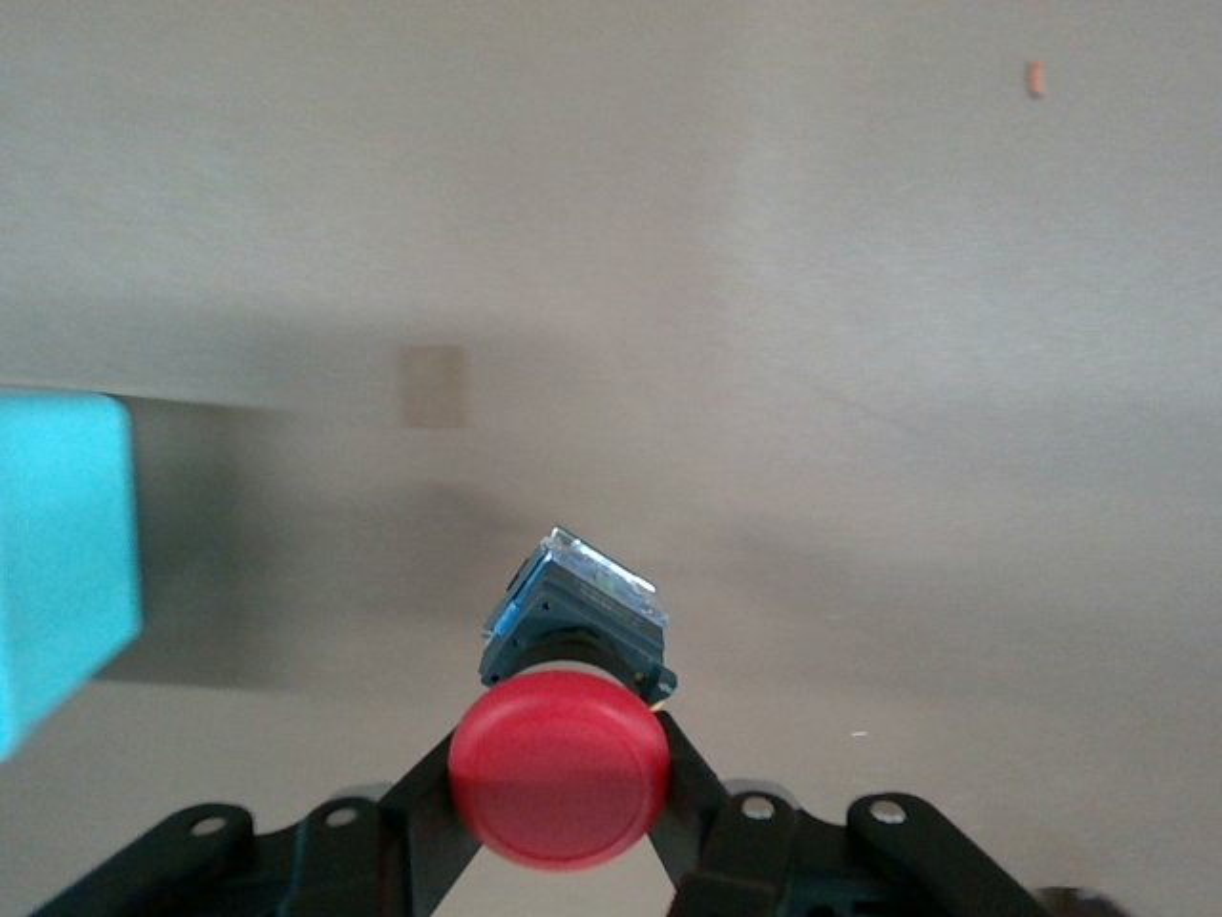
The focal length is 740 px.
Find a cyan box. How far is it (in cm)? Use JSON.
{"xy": [69, 581], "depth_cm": 24.2}
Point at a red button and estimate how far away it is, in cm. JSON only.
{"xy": [558, 755], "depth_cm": 12.0}
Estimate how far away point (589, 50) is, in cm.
24.0
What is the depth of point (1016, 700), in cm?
28.5
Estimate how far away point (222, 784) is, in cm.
29.2
